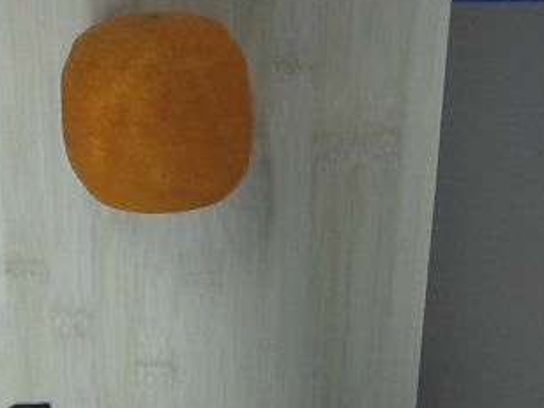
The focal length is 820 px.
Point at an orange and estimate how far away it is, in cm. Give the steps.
Position in the image: (154, 83)
Opposite edges: (157, 13), (157, 211)
Span in pixels = 211 - 13 = 198 px
True span ≈ 7.0 cm
Depth = focal length × true span / span in pixels = 820 × 7.0 / 198 = 29.0 cm
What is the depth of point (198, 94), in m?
0.275
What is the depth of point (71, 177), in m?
0.351
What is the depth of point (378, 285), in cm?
37.4
